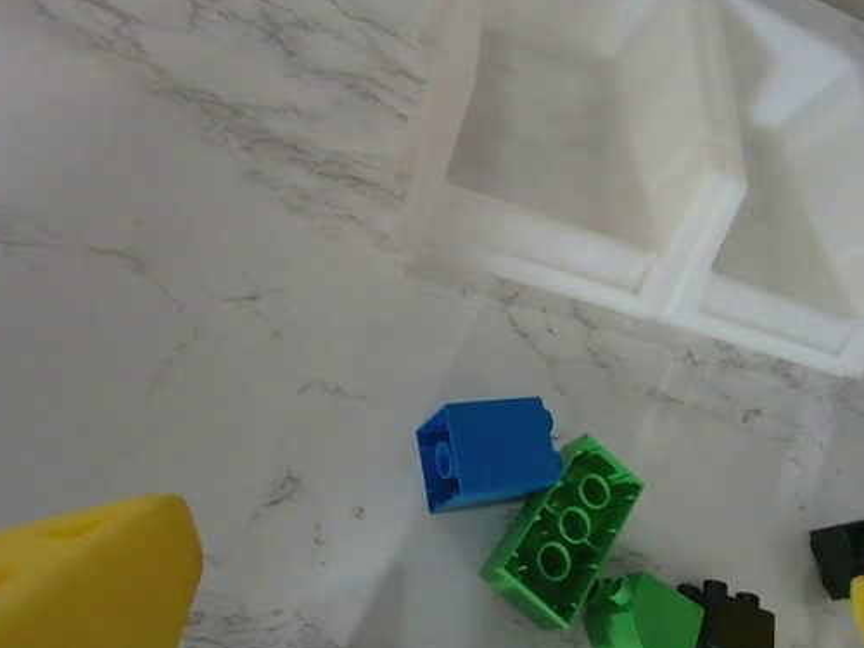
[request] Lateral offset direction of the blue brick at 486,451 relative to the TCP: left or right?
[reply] left
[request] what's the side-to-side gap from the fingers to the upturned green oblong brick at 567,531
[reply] right 1.1 cm
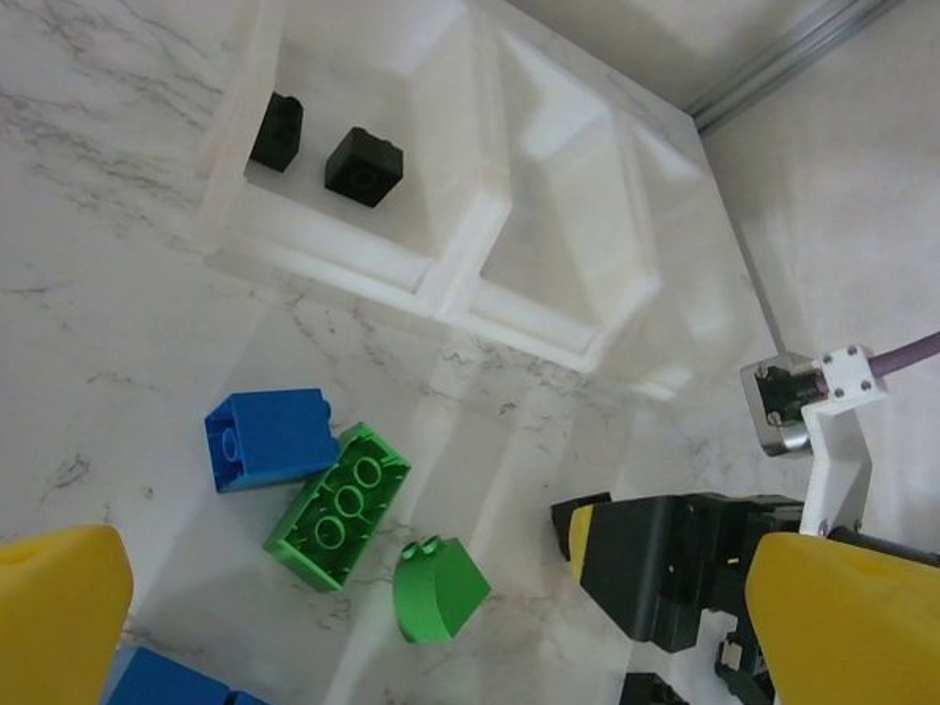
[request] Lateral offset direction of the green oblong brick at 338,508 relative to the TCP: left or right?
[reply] left
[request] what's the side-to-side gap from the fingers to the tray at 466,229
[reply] right 1.1 cm
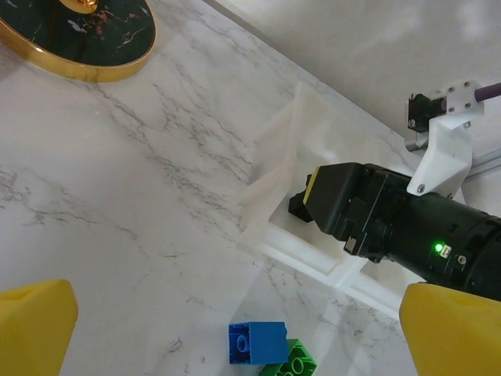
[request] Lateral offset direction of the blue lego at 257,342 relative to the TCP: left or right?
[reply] right
